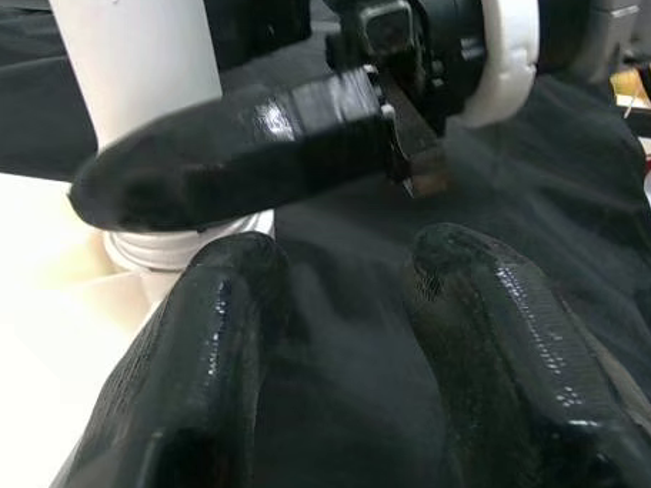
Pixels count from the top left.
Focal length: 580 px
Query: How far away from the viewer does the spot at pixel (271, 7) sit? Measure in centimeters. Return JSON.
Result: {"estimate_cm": 16.9}
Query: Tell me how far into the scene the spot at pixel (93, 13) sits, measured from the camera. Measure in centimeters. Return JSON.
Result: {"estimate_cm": 11.4}
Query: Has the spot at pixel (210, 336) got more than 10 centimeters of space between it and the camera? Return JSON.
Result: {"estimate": false}
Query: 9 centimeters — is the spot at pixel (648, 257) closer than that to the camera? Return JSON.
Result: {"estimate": false}
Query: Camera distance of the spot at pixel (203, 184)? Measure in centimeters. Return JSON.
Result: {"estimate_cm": 11.0}
